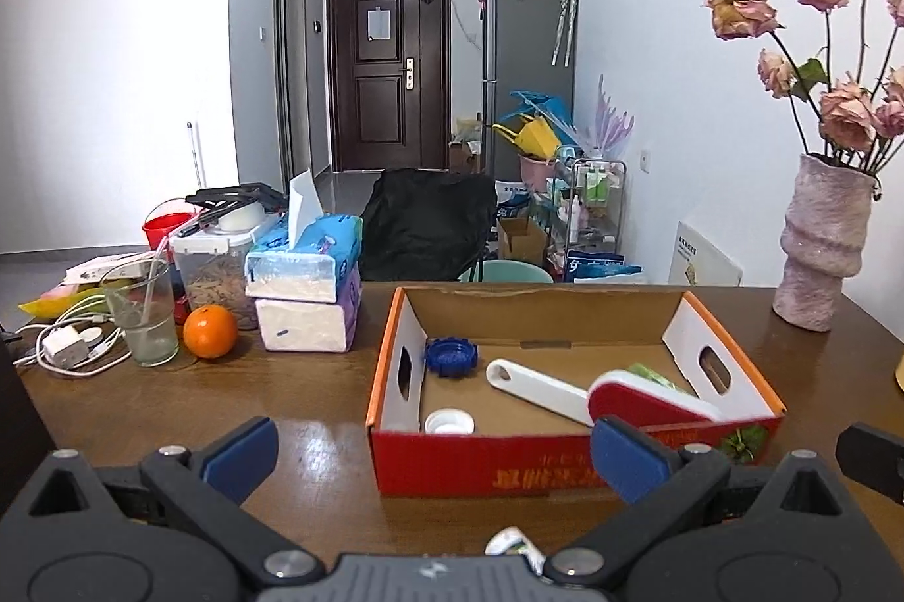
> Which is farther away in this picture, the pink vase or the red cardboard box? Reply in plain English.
Probably the pink vase.
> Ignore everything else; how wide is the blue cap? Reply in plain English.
Around 55 millimetres, I'd say.
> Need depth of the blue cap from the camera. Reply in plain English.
The blue cap sits about 500 millimetres away.
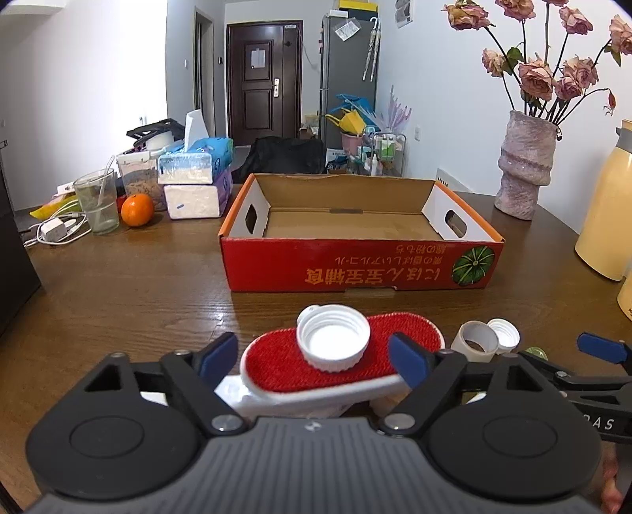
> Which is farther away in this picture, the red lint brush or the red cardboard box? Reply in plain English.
Probably the red cardboard box.
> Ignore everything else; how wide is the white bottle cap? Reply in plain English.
Around 40 millimetres, I'd say.
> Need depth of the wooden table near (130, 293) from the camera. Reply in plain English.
The wooden table sits about 318 millimetres away.
